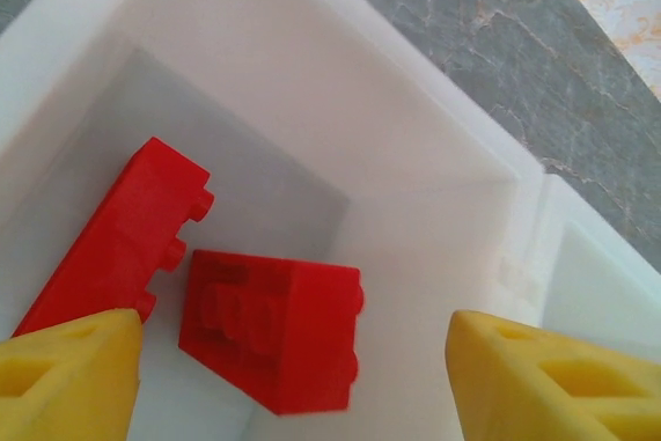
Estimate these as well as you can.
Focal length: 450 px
- Suppose the long red brick at (118, 236) slid a tiny bit left within the picture. Would its on-screen distance from the square red brick at (273, 328) grow?
- Yes.
- If the long red brick at (118, 236) were moved slightly leftward in the frame, would it get farther from the square red brick at (273, 328) in the image?
- Yes.
